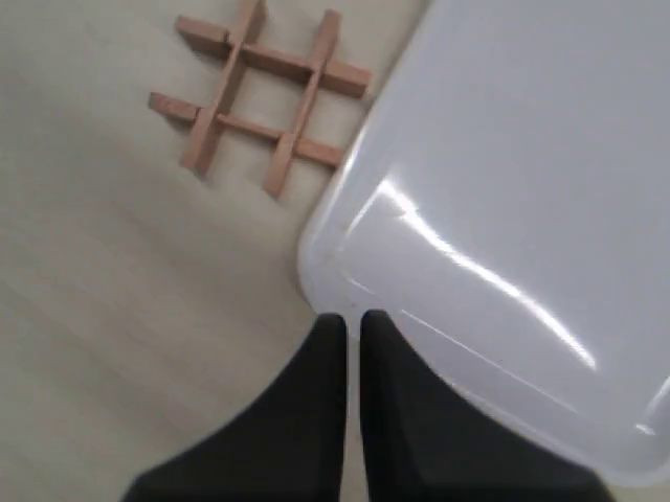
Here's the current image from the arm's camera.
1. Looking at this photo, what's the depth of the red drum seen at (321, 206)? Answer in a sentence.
I can't answer that: there isn't a red drum in the photo.
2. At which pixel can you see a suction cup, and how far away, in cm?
No suction cup in view, so I can't say.
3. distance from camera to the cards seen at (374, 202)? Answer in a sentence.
I don't see any cards in this image.
